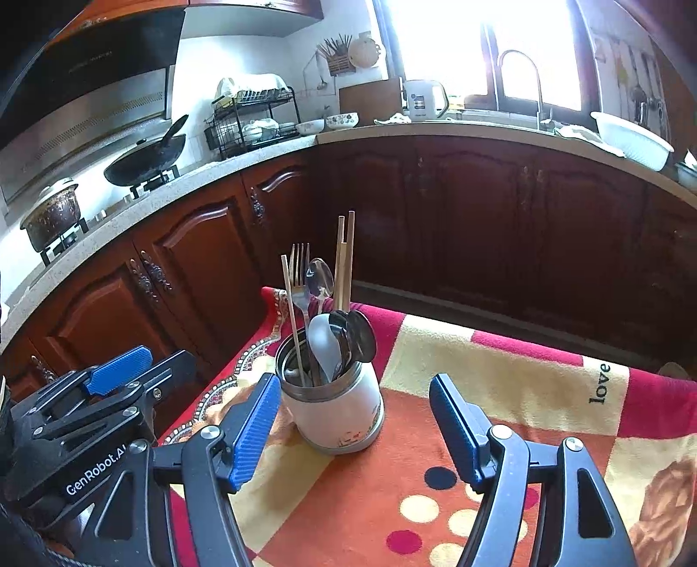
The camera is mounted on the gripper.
<question>Of the point at (266,261) and the point at (481,336), is the latter farther from the camera?</question>
<answer>No.</answer>
<question>How much farther from the camera is the point at (467,314) than the point at (273,477) in cm? Round it. Just the number.</question>
<answer>82</answer>
<question>Distance from the point at (467,314) to the point at (379,108) in cm? Round it. Just the number.</question>
<answer>117</answer>
<question>What's the depth to the point at (379,108) in cm? Round it. Just the number.</question>
<answer>115</answer>
<question>What's the depth to the point at (161,335) in cm? Round it. Just the number.</question>
<answer>63</answer>
<question>Distance of the point at (440,145) from the lens in cm? Round it. Just the number.</question>
<answer>72</answer>
<question>If you stretched a string from the point at (266,261) straight to the point at (273,477), how long would it be in cm? Round it. Just the number.</question>
<answer>80</answer>
